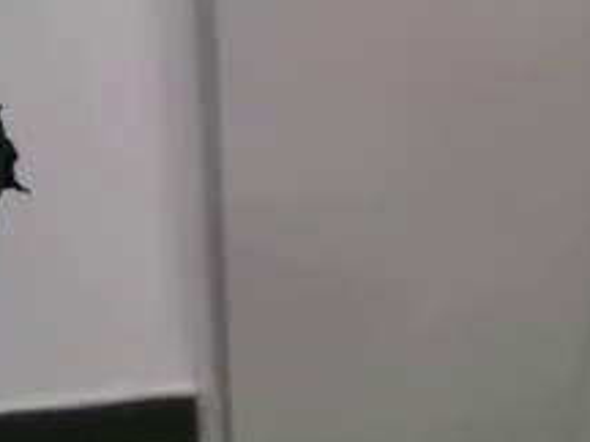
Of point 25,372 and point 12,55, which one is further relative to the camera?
point 25,372

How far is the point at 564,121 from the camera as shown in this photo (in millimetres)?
511

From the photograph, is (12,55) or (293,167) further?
(12,55)

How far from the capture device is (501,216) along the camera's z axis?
0.539 metres

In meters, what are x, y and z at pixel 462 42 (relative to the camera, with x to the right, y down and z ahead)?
(0.088, -0.095, 0.469)

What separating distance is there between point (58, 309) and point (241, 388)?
0.319m

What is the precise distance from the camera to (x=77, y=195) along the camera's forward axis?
770mm

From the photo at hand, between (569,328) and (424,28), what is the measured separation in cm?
25.3

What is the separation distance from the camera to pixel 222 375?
1.838 ft

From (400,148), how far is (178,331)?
0.430 meters

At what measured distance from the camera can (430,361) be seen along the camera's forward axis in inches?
23.37

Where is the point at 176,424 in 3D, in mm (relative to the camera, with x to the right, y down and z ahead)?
(-122, 204, 911)

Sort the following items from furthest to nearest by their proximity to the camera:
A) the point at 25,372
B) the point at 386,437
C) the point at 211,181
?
the point at 25,372
the point at 386,437
the point at 211,181

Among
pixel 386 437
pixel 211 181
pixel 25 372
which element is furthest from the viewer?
pixel 25 372

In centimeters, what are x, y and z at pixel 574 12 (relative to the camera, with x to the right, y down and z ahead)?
(14.9, -11.2, 47.4)

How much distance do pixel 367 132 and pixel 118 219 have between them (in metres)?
0.366

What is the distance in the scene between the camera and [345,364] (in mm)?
578

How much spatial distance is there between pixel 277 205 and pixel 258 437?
0.596 feet

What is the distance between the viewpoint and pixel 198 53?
17.14 inches

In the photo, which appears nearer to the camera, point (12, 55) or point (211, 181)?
point (211, 181)

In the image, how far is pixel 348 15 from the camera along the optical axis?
0.445 m

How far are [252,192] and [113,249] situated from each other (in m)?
0.350

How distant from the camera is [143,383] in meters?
0.888
